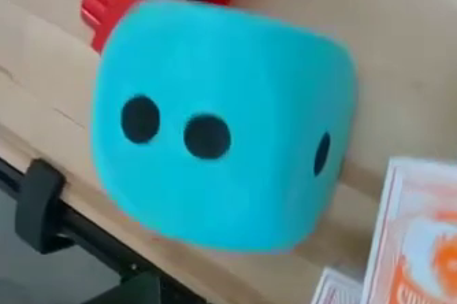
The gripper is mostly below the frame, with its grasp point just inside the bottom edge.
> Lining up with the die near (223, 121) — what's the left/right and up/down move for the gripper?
left 2.6 centimeters, up 3.6 centimeters
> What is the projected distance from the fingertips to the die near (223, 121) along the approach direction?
4.4 centimeters
